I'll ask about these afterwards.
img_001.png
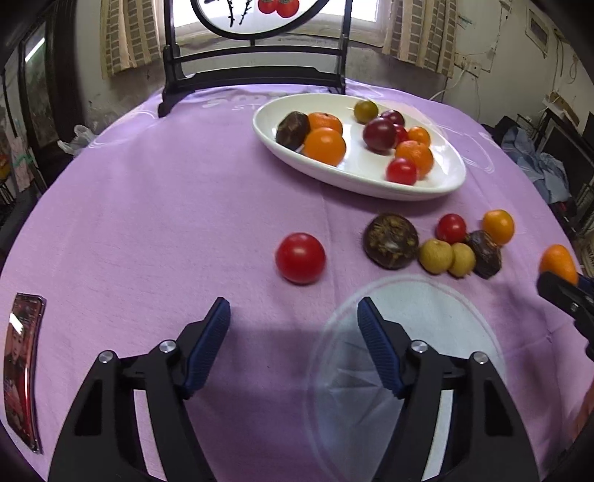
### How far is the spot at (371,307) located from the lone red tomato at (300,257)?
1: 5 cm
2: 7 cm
1

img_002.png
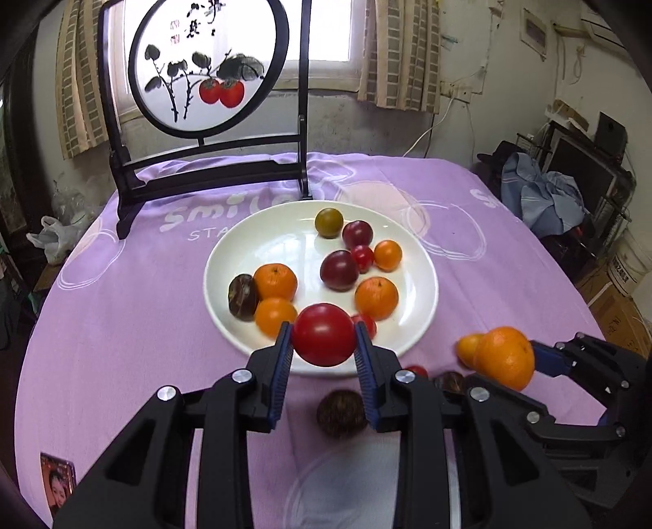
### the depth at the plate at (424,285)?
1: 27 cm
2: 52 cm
1

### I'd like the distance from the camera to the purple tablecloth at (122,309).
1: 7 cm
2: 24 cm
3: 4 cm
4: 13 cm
2

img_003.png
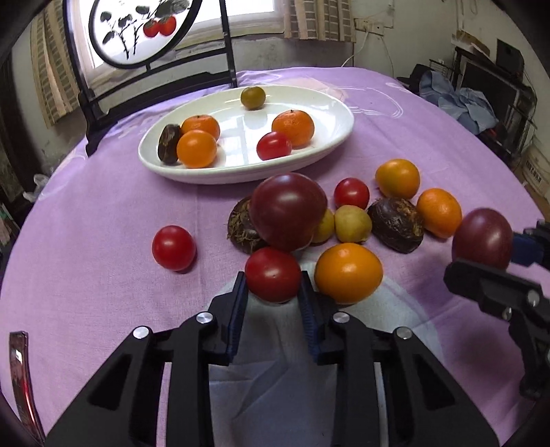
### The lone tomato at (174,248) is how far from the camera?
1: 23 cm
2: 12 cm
2

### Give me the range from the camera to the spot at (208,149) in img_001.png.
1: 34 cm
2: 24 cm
2

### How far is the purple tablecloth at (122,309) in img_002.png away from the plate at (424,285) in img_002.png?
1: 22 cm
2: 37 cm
2

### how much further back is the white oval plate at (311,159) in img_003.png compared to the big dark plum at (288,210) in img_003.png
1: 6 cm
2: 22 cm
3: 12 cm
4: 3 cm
1

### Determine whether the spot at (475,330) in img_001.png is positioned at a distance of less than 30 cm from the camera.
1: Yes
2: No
1

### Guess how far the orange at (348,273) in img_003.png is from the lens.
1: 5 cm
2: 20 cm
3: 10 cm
3

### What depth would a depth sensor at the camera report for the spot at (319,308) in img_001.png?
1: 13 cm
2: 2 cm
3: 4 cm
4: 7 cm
1

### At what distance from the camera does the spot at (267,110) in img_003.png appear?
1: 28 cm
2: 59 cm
1

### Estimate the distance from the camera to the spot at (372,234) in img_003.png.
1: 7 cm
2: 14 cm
2

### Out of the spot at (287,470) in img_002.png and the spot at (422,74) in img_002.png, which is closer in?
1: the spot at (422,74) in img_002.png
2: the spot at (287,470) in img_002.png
2

